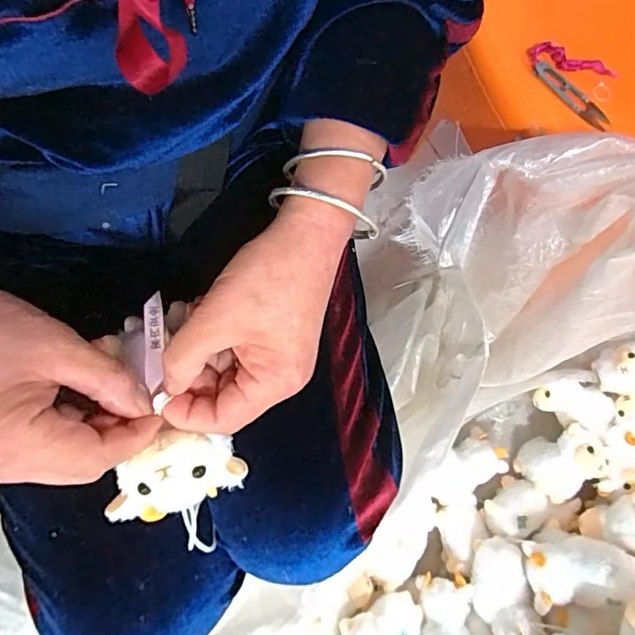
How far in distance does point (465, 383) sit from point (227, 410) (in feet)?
1.08

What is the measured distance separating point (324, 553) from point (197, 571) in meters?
0.07

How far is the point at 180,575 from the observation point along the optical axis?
318 millimetres

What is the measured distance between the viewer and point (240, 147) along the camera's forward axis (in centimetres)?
35.9

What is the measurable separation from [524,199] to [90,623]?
456 mm

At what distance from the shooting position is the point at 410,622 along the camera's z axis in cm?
64.1

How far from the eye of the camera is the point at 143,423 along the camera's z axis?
0.939 ft

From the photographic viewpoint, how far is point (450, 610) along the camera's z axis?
0.64 meters

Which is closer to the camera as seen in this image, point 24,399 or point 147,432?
point 24,399

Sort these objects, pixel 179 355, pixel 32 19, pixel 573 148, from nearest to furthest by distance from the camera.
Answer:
pixel 32 19
pixel 179 355
pixel 573 148

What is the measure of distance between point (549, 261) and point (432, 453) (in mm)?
232

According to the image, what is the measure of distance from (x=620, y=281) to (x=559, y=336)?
8.3cm

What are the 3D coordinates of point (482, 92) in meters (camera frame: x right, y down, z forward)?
(0.184, -0.251, 0.519)

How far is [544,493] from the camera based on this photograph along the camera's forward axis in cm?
69.3

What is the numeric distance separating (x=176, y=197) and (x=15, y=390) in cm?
17.5

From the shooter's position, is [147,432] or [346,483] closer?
[147,432]

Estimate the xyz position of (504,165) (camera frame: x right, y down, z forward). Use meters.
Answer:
(0.177, -0.144, 0.446)

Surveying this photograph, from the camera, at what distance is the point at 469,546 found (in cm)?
69.1

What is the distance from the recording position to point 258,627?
18.17 inches

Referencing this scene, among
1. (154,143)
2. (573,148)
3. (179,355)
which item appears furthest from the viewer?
(573,148)

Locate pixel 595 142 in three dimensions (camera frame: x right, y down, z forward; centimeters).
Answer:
(25.2, -15.8, 41.8)

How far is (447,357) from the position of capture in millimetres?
600

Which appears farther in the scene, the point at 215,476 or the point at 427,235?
the point at 427,235
